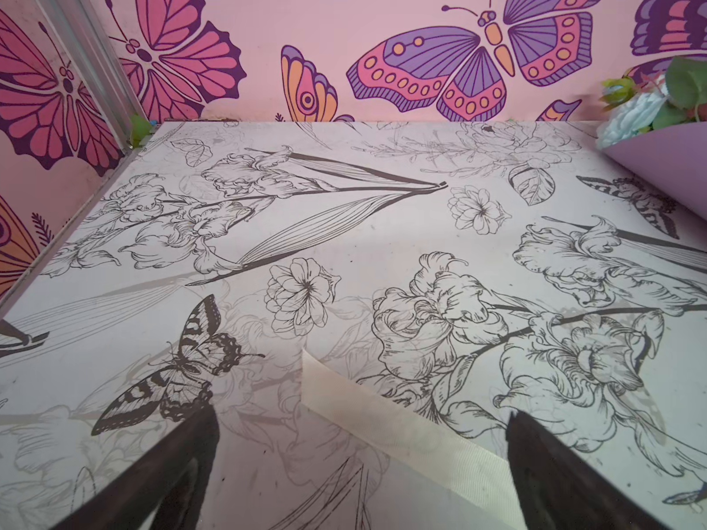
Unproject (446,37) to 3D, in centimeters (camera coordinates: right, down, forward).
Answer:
(11.2, -25.7, 35.1)

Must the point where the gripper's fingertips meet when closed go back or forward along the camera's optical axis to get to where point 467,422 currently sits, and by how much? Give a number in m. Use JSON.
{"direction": "forward", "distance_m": 0.070}

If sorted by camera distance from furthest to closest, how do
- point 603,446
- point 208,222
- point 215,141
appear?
1. point 215,141
2. point 208,222
3. point 603,446

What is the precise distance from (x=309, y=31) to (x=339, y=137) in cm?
11.9

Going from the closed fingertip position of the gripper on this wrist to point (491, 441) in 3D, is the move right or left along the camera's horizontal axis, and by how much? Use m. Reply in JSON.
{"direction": "right", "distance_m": 0.073}

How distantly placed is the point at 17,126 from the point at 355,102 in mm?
351

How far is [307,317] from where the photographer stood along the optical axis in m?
0.21

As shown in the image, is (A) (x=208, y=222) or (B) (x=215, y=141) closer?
(A) (x=208, y=222)

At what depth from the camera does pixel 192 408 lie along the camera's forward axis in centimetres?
17.2

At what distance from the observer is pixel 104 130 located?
15.19 inches

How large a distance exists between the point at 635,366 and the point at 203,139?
17.36 inches

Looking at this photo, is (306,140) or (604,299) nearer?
(604,299)

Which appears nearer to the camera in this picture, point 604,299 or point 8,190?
point 604,299

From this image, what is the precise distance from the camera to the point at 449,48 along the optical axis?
35.9cm

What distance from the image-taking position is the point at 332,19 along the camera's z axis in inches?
13.34

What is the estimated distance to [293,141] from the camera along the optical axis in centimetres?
35.3

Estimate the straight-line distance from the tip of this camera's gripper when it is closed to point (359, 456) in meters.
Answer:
0.07

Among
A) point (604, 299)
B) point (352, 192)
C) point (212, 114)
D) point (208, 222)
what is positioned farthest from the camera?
point (212, 114)

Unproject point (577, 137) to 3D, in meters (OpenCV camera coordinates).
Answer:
(0.277, -0.147, 0.358)

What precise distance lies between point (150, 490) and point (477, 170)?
336mm

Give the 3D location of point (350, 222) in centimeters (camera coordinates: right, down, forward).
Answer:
(-0.3, -3.6, 26.6)

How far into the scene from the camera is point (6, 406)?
0.17 m

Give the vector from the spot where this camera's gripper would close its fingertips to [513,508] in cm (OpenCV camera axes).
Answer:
(7.5, 5.9, 4.7)

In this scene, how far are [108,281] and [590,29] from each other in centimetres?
55.7

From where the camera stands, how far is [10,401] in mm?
175

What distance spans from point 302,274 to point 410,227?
0.333 feet

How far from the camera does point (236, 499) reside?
14.6 cm
